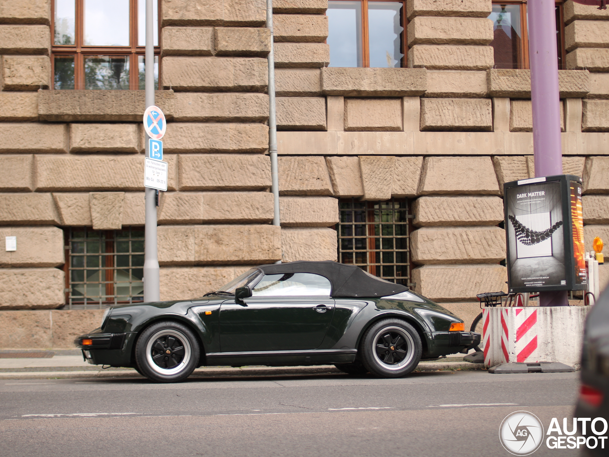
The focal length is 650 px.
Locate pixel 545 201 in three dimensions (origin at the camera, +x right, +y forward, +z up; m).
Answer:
(3.16, 8.57, 0.35)

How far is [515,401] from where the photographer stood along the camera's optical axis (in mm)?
5709

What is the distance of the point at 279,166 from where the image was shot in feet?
37.8

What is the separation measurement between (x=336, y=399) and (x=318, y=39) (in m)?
7.82

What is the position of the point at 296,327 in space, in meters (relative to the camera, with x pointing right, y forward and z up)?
(-0.09, 7.39, -1.12)

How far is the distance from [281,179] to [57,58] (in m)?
4.77

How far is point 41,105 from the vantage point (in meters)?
11.0

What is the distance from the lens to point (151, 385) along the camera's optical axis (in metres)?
7.01

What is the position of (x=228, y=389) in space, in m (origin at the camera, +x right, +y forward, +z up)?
(-0.78, 6.68, -1.65)

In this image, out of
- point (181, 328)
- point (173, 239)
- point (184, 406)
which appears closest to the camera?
point (184, 406)

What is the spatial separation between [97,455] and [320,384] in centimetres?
342

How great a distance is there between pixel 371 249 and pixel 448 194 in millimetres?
1734

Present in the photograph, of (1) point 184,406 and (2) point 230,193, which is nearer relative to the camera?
(1) point 184,406

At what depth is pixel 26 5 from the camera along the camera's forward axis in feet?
37.1

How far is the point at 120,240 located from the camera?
1169 centimetres

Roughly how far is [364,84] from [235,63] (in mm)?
2336

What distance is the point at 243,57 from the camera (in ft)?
38.0

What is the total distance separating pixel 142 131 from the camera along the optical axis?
1134cm

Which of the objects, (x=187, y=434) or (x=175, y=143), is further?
(x=175, y=143)

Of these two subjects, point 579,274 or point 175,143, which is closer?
point 579,274

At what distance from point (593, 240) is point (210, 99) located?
7.44 metres

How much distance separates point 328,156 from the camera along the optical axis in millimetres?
11790

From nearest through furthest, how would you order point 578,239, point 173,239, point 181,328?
point 181,328
point 578,239
point 173,239
